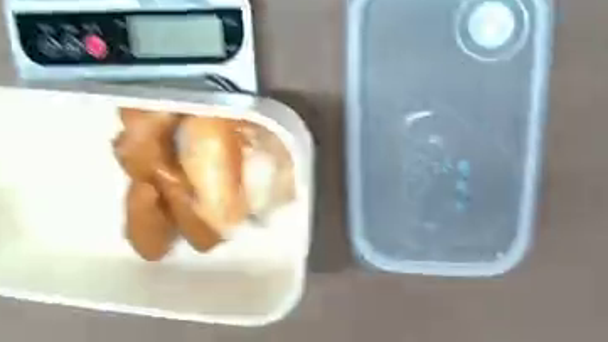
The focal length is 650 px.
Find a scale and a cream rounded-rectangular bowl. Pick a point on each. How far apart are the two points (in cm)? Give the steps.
Scale: at (144, 26), depth ≈ 37.1 cm
Cream rounded-rectangular bowl: at (29, 177), depth ≈ 39.6 cm
Offset across the image ≈ 11.6 cm
Depth offset = 39.6 - 37.1 = 2.5 cm
Distance = sqrt(offset across the image^2 + depth offset^2) = sqrt(11.6^2 + 2.5^2) = 11.9 cm
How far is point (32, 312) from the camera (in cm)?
47.9
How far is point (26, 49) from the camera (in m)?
0.39
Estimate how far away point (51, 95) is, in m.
0.32
